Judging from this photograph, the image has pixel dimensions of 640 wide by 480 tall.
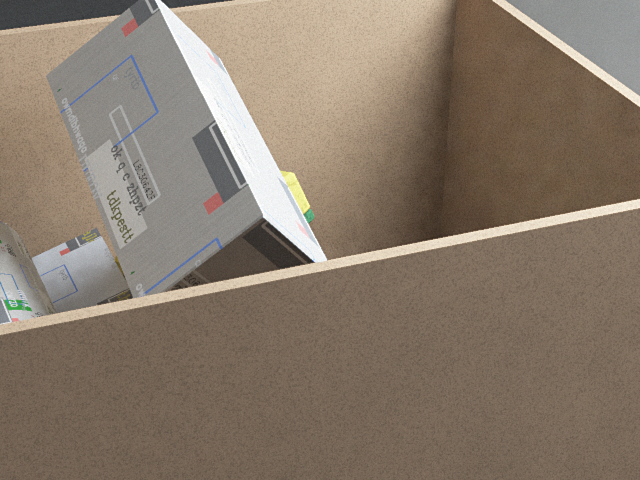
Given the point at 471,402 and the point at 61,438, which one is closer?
the point at 61,438

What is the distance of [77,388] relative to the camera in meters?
0.587

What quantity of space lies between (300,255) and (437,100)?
0.307 metres

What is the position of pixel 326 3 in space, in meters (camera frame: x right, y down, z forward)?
(0.004, -0.142, 0.885)

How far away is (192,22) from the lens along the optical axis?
85.7 cm

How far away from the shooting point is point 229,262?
65.7 centimetres

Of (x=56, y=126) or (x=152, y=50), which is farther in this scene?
(x=56, y=126)

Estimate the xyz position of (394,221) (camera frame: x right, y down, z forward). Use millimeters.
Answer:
(50, -12, 984)

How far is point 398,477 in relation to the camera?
681mm

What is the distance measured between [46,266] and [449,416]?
10.88 inches

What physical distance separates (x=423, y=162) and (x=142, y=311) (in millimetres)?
419

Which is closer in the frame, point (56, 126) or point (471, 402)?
point (471, 402)

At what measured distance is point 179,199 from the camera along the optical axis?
0.677 m

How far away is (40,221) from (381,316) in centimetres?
31.9

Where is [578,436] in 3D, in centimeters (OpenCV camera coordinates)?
(12.5, 9.5, 71.5)

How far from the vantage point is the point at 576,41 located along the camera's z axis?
1455 millimetres

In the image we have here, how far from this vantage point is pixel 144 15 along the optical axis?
754 millimetres

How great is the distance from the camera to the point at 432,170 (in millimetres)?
976

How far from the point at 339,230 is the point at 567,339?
1.019ft

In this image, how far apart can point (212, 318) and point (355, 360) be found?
7.4 cm

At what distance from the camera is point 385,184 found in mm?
966

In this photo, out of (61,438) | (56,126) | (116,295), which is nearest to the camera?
(61,438)

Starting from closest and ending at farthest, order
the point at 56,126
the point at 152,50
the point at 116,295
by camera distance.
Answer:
1. the point at 152,50
2. the point at 116,295
3. the point at 56,126
